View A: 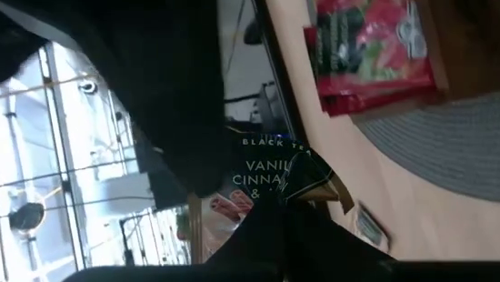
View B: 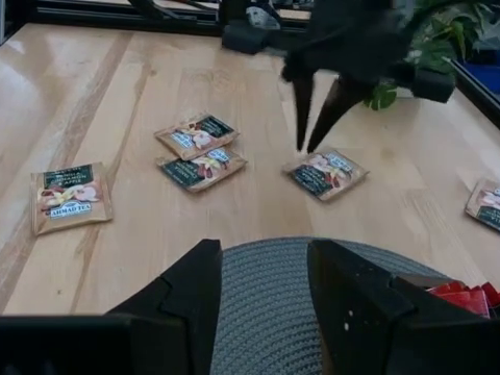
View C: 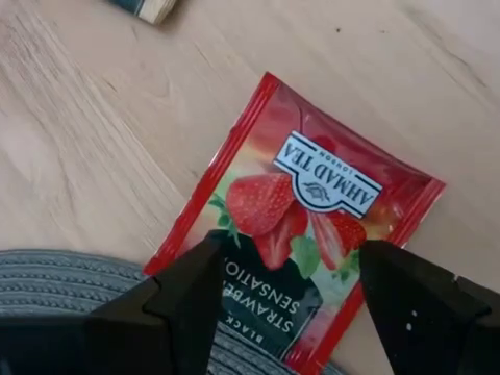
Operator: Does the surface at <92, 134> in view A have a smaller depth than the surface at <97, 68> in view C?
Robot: nope
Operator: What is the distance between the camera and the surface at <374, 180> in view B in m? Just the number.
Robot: 0.37
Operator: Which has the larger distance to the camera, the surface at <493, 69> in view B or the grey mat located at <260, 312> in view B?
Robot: surface at <493, 69> in view B
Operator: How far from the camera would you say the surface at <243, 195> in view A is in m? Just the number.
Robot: 0.10
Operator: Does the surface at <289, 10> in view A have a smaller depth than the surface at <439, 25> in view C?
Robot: nope
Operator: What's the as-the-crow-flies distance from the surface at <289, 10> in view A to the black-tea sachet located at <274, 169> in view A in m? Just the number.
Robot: 0.39
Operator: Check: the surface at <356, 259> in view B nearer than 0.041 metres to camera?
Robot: nope
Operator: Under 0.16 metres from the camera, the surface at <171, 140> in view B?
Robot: nope
